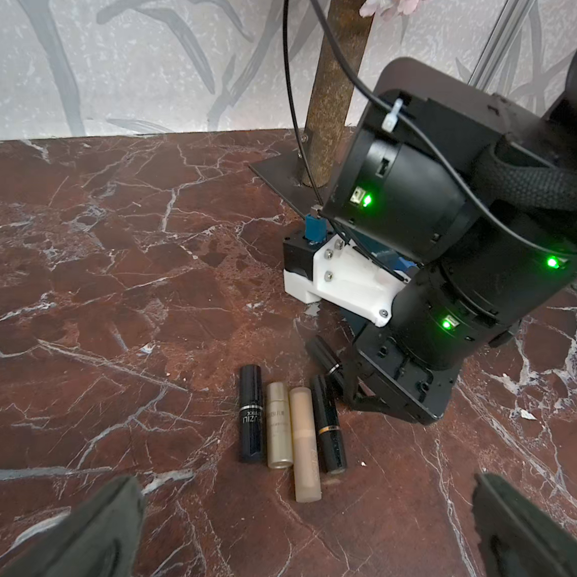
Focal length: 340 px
> Approach-axis distance from fingertips to the beige tube at (301, 408), please.
That'd be 0.162m.
> how far left or right do the fingers have to go to be in line with the beige tube at (301, 408)
0.002m to the left or so.
